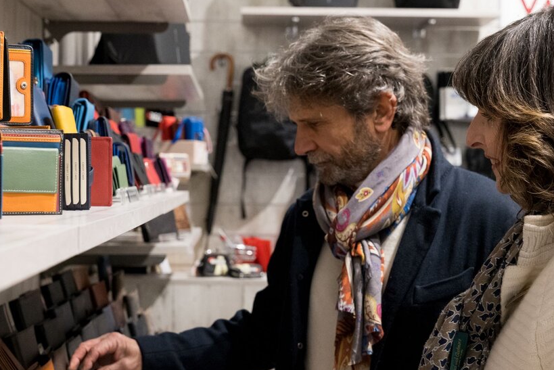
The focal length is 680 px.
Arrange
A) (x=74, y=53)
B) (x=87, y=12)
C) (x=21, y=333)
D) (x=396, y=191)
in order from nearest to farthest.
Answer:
1. (x=21, y=333)
2. (x=396, y=191)
3. (x=87, y=12)
4. (x=74, y=53)

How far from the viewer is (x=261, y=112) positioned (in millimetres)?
4313

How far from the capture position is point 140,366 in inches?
71.2

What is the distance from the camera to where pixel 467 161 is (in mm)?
4496

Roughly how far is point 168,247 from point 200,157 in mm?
892

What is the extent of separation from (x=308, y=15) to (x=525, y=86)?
3.23 meters

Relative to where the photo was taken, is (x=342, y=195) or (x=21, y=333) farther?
(x=342, y=195)

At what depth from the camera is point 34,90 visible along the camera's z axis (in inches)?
42.9

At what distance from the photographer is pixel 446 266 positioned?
5.37ft

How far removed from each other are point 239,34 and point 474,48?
3573mm

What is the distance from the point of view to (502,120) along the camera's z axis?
111cm

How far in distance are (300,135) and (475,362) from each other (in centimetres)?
84

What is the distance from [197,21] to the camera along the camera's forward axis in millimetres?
4623

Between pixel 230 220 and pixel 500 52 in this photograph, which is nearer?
pixel 500 52

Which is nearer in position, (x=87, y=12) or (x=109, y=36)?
(x=87, y=12)

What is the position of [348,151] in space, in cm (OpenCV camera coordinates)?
(18, -9, 176)

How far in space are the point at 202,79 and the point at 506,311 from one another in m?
3.74

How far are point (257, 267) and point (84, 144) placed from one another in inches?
112

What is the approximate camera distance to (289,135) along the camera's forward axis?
4320mm

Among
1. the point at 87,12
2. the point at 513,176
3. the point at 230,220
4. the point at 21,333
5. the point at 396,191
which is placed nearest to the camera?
the point at 513,176

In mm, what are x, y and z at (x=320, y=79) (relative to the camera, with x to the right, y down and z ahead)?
(112, -267, 1730)

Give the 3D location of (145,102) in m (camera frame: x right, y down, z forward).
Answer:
(-0.64, -0.40, 3.35)

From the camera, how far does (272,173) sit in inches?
182
